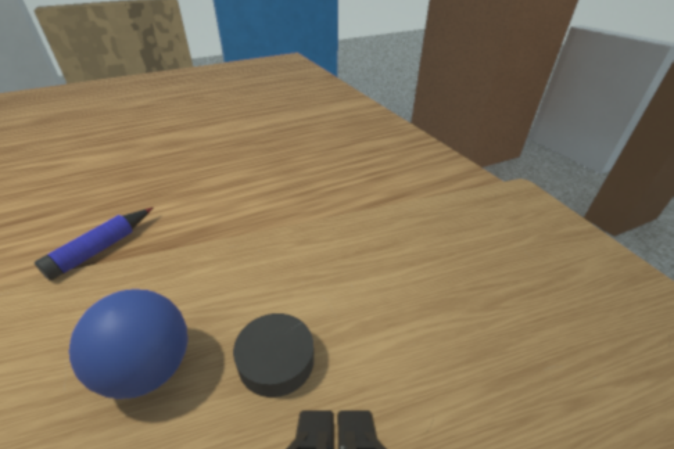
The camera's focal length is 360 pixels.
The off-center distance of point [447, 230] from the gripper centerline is 9.6 centimeters right.
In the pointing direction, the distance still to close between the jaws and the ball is 6.5 centimeters.
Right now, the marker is 26.1 centimeters from the gripper tips.
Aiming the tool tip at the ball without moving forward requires 9.8 centimeters left and 0.6 centimeters up.
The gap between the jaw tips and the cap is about 10.5 centimeters.
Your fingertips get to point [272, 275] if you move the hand 4.6 centimeters left, 2.6 centimeters up and 16.7 centimeters forward.
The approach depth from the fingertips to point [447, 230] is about 20.8 centimeters.
